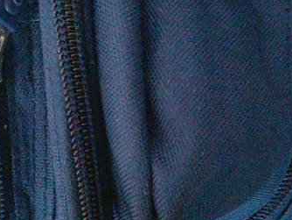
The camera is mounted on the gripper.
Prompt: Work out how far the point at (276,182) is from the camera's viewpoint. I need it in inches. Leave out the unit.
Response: 4.4

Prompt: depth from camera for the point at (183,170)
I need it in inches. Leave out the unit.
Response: 3.4

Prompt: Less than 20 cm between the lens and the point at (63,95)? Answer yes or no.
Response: Yes

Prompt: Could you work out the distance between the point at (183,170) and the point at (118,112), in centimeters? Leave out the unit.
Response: 2.2

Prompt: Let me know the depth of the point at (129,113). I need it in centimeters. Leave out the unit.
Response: 8.5

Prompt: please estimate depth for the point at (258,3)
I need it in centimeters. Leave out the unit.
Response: 10.3

